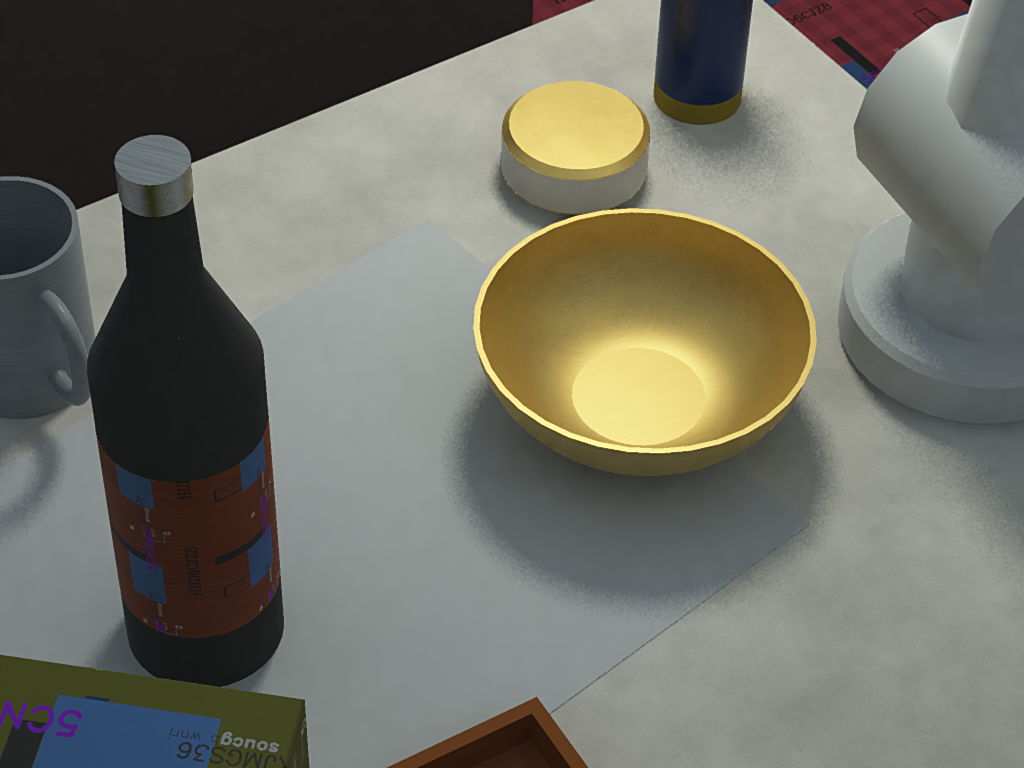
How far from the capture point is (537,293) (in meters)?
1.309

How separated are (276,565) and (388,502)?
0.114 m

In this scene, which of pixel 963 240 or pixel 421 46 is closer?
pixel 963 240

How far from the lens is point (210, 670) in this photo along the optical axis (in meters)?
1.152

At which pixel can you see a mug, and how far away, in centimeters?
(41, 301), 121.5 centimeters

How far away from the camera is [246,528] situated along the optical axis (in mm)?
1094

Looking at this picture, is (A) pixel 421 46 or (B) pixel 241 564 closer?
(B) pixel 241 564

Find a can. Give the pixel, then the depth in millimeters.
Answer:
(575, 147), 1382 millimeters

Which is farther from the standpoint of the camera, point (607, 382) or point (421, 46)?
point (421, 46)

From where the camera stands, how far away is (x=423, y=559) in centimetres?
121.9

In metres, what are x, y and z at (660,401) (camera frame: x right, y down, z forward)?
(0.078, 0.009, 1.290)

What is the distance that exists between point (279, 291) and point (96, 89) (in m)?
0.348

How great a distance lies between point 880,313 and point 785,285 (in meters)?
0.055

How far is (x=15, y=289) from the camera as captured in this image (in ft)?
3.971

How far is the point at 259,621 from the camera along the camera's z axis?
1146mm

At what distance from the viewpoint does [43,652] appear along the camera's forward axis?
1.174 metres

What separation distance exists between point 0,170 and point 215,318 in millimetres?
651

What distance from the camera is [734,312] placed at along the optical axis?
1.312 metres

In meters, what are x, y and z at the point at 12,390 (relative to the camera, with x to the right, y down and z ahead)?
(-0.258, 0.003, 1.262)
